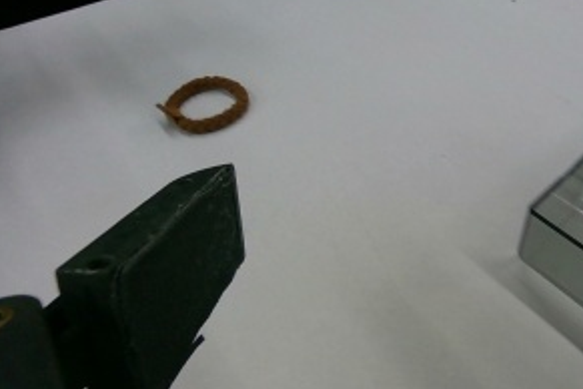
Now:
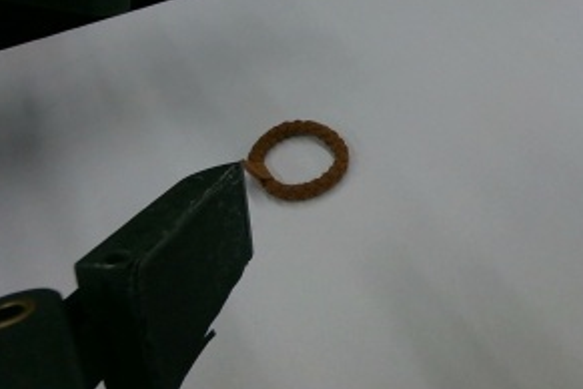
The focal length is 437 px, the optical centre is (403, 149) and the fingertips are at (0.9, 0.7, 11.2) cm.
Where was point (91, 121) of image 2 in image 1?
[28, 99]
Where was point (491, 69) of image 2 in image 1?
[371, 33]
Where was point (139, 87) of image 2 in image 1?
[71, 70]
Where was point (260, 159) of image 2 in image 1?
[175, 106]
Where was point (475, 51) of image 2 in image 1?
[360, 21]
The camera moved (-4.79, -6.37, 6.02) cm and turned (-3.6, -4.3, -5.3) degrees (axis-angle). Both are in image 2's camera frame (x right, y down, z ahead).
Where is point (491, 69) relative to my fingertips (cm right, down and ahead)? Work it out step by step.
Match in image 1: (371, 33)
Lens distortion: small
With the camera's turn undone = (371, 33) rotated by (3.6, 4.3, 5.3) degrees = (416, 2)
Disparity in x = 416 - 491 = -75 px
Pixels from centre = 416 - 403 = 13 px
Depth = (focal length · move right - pixels from centre · move ahead) / disparity = (437 · (-4.79) - 13 · 6.02) / (-75) = (-2093.23 - 78.26) / (-75) = -2171.49 / (-75) = 29.0 cm
Right of the camera = (x - centre x) · depth / focal length = (491 - 403) · 29.0 / 437 = 5.8 cm
Down from the camera = (y - centre y) · depth / focal length = (69 - 149) · 29.0 / 437 = -5.3 cm
From the fingertips = (right, down, depth) - fingertips = (5.8, -5.3, 29.0) - (0.9, 0.7, 11.2) = (4.9, -6.0, 17.8) cm
Would closing now pinch that exact spot? no
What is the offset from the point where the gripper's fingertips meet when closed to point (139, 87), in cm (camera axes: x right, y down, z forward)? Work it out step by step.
Match in image 1: (71, 70)
Lens distortion: small
With the camera's turn undone = (71, 70) rotated by (3.6, 4.3, 5.3) degrees = (125, 18)
Disparity in y = 18 - 87 = -69 px
Pixels from centre = 18 - 149 = -131 px
Depth = (focal length · move down - pixels from centre · move ahead) / disparity = (437 · (-6.37) - (-131) · 6.02) / (-69) = (-2783.69 - (-788.62)) / (-69) = -1995.07 / (-69) = 28.9 cm
Right of the camera ≈ -17.7 cm
Down from the camera ≈ -4.2 cm
From the fingertips = (right, down, depth) - fingertips = (-17.7, -4.2, 28.9) - (0.9, 0.7, 11.2) = (-18.6, -4.9, 17.7) cm
Would closing now pinch that exact spot? no
